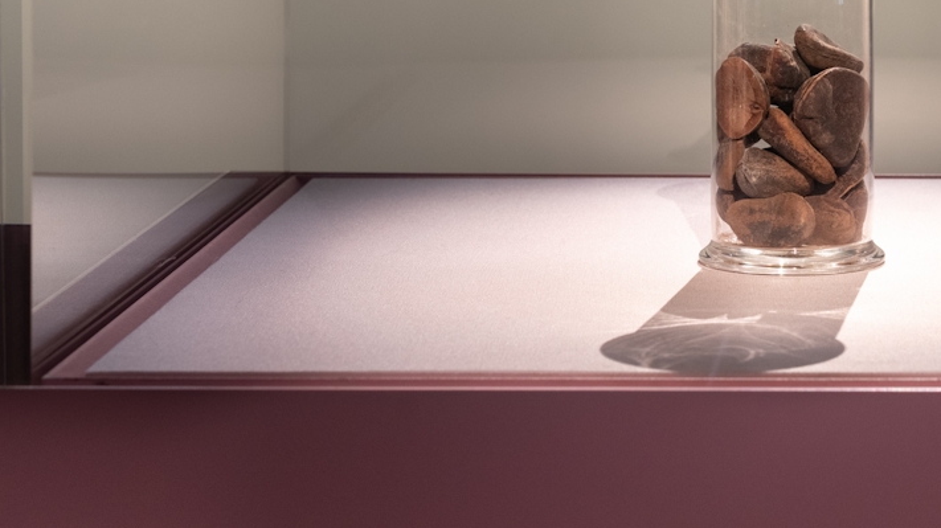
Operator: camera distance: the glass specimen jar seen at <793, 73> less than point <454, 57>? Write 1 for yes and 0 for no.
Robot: 1
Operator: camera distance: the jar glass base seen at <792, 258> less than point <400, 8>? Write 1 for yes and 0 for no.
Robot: 1
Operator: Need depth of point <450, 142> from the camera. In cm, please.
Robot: 168.4
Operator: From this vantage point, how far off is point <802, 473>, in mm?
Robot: 1164
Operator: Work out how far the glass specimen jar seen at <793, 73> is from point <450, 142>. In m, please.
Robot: 0.360
